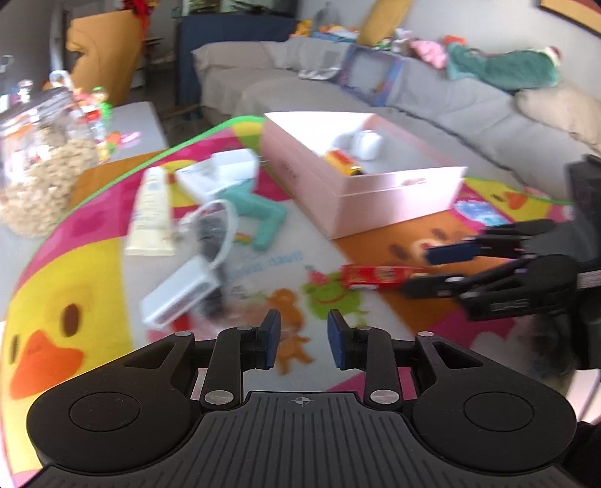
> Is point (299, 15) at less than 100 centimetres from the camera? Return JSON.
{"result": false}
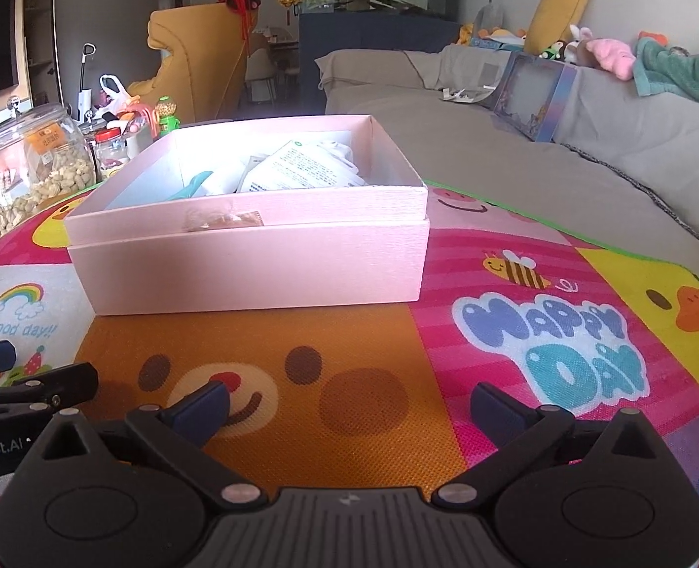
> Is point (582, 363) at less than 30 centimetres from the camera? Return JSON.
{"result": true}
